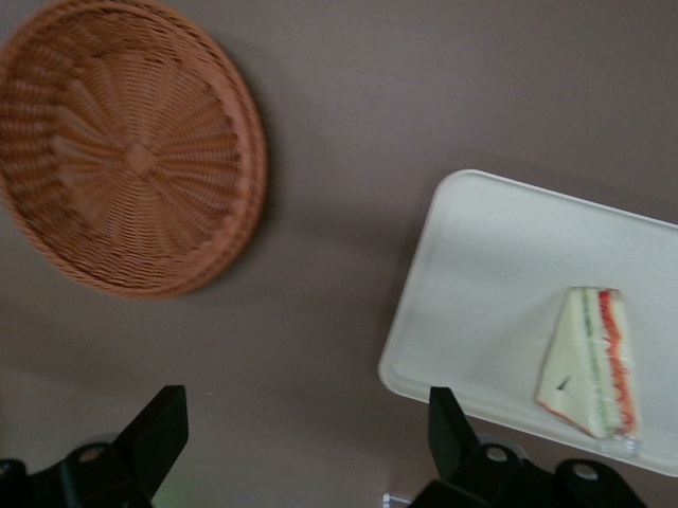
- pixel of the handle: not in this picture
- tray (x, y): 477,275
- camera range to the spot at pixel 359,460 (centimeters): 52
